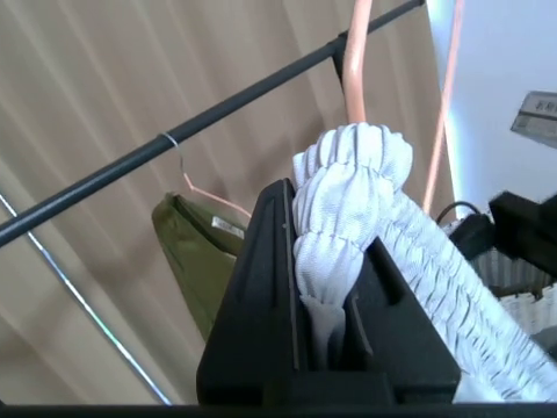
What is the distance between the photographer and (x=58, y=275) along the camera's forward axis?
0.62 meters

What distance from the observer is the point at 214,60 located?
0.74 metres

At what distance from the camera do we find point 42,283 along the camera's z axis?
0.61 metres

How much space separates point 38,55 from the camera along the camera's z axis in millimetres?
557

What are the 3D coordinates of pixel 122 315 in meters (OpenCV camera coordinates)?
(-0.296, 0.203, 0.714)

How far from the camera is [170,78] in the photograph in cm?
69.1

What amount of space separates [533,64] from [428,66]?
0.36 metres

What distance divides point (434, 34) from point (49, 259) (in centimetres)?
128.0

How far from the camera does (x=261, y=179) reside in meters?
0.89

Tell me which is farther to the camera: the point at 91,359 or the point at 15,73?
the point at 91,359

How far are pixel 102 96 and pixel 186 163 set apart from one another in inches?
7.56

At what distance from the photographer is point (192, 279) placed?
0.55 meters

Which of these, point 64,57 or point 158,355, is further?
point 158,355

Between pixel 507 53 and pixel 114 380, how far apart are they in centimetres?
150.0

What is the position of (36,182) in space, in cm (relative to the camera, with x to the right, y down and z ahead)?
(-38.1, -4.1, 59.0)

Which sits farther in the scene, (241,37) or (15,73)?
(241,37)

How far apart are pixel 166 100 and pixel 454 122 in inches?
46.02

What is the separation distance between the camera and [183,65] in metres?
0.70

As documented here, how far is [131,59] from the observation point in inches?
25.38

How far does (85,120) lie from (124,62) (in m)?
0.12

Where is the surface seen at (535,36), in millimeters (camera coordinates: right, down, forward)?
(834, -559, 1210)
